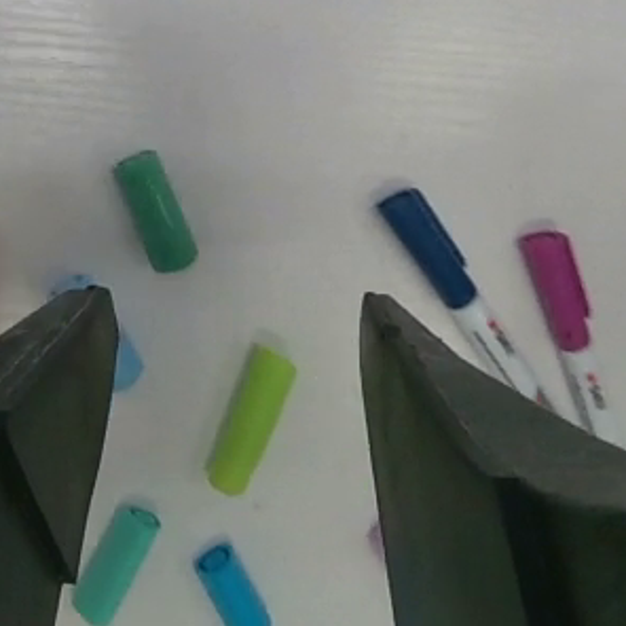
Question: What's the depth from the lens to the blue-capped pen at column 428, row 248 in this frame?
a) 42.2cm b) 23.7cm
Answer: b

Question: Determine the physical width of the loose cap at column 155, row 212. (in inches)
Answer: 0.5in

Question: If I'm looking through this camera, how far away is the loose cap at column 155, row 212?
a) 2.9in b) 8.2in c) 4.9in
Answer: b

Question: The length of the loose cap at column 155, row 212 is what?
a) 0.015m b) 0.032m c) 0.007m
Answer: b

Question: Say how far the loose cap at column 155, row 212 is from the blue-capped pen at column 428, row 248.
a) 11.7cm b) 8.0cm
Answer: b

